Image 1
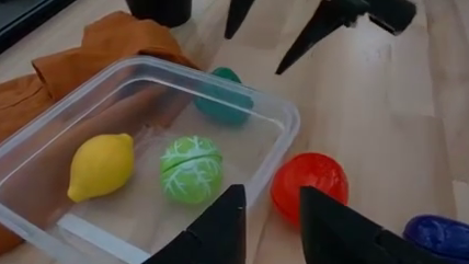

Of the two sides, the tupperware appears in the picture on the left.
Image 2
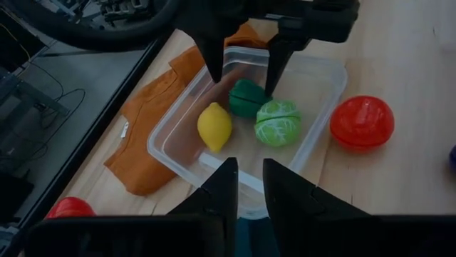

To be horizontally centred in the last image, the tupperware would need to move left.
